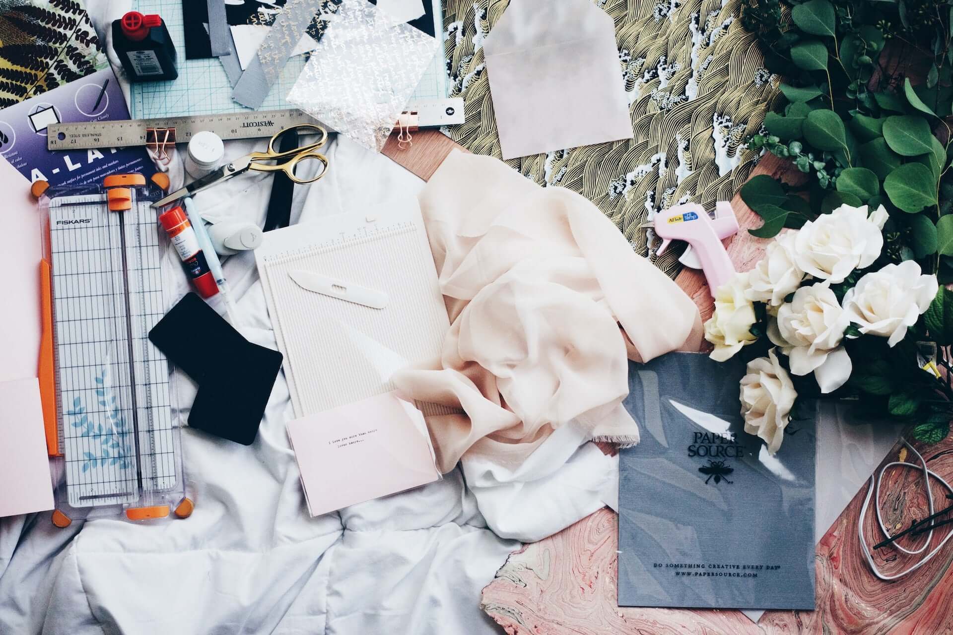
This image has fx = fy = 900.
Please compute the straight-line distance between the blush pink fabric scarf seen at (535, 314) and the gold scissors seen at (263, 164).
349 mm or so.
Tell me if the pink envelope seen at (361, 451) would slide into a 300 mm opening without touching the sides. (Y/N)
Y
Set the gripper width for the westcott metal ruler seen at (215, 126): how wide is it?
I'd say 28 mm.
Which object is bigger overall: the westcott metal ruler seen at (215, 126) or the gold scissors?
The westcott metal ruler wins.
